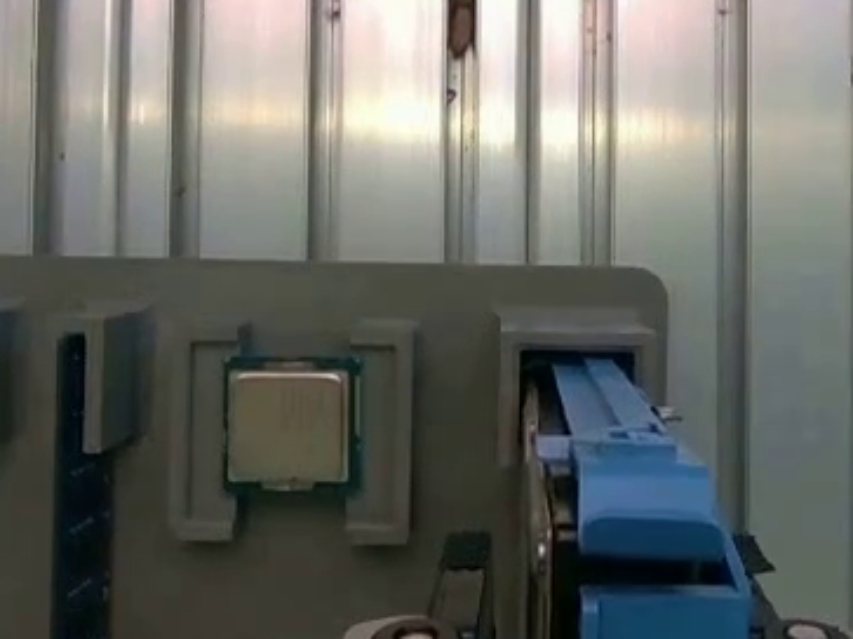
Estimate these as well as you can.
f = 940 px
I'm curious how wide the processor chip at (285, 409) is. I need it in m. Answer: 0.033 meters.
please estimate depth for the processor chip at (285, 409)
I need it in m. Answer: 0.248 meters.
